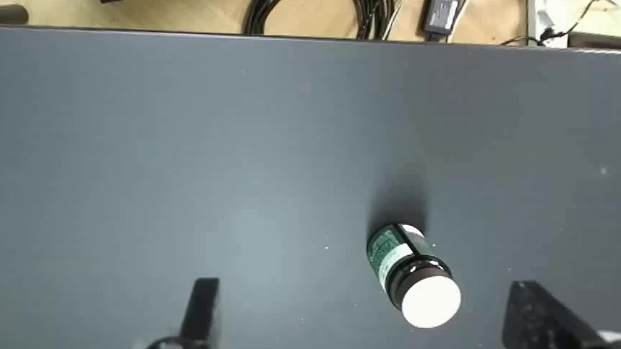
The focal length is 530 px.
At which pixel can you see a bottle, and how far away, in centimetres?
=> (405, 262), 50.9 centimetres
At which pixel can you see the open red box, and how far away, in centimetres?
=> I don't see the open red box anywhere in the frame.
